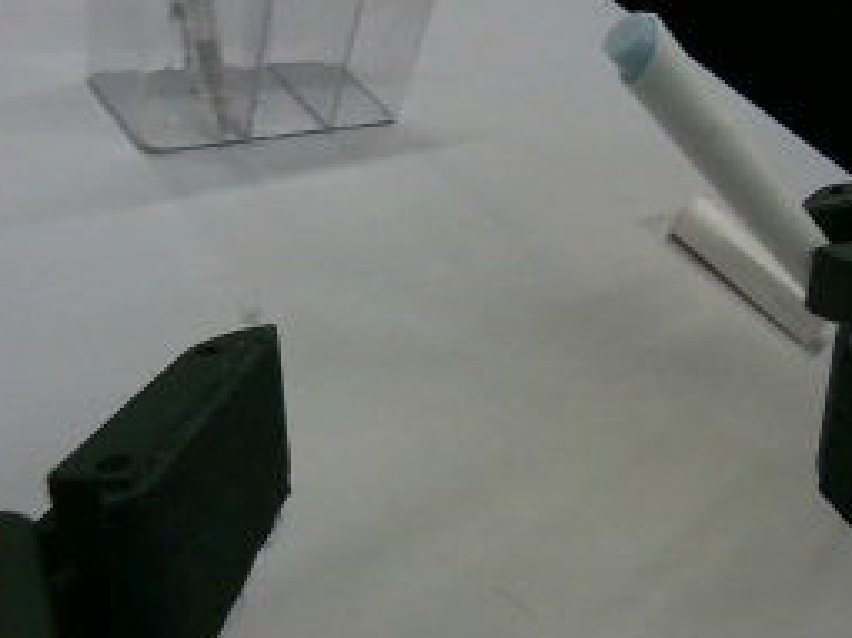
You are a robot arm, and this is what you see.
depth at the white marker at (x=666, y=81) (metres) = 0.14
